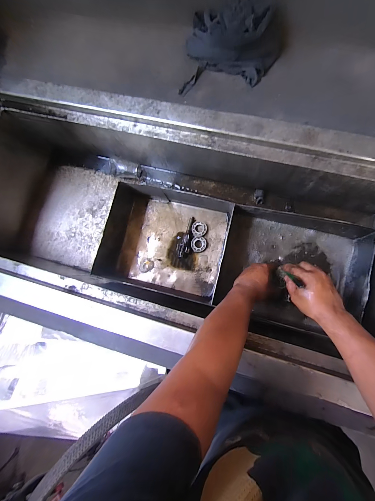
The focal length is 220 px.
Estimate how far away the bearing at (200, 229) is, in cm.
67.8
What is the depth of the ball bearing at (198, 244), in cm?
67.0
